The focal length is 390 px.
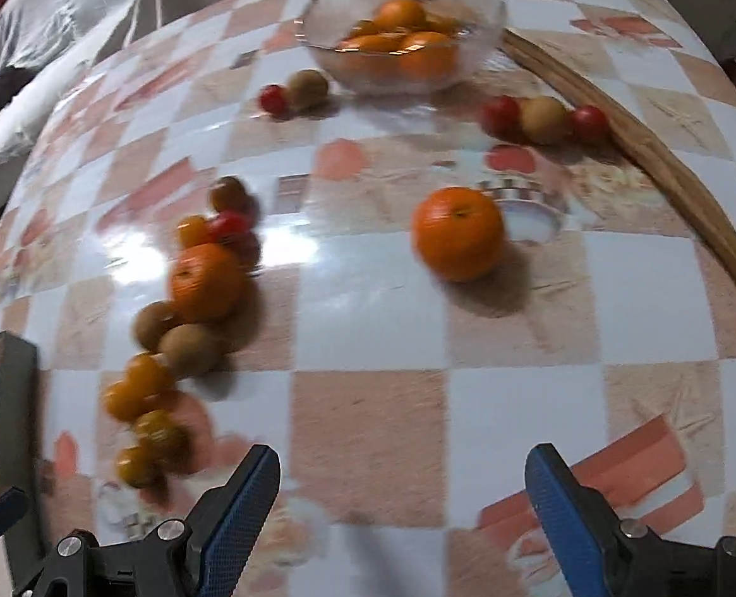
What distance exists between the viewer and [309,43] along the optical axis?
0.606 feet

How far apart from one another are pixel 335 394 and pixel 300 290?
0.05m

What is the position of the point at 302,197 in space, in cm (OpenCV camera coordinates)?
(-3.4, -5.3, 19.7)

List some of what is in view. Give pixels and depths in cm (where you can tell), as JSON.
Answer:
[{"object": "glass bowl", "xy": [347, 1]}, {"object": "longan", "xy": [544, 119], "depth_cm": 16.5}, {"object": "curved wooden stick", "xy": [726, 247], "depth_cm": 12.8}]

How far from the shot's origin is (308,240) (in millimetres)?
186

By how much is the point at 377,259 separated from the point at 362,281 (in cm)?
1.3

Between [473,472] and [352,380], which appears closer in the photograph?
[473,472]

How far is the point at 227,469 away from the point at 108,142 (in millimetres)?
316

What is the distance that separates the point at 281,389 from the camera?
16.2 cm

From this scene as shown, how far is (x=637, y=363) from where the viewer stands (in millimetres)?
133

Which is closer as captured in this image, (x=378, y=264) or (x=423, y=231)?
(x=423, y=231)

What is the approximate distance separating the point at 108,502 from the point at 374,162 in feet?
0.78

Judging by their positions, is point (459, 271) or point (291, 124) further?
point (291, 124)

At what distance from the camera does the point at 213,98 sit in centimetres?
25.8

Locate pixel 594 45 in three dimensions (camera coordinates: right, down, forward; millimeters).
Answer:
(160, -198, 208)

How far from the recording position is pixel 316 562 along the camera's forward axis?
0.432ft

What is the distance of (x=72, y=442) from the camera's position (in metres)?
0.18

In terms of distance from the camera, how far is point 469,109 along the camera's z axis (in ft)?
0.65
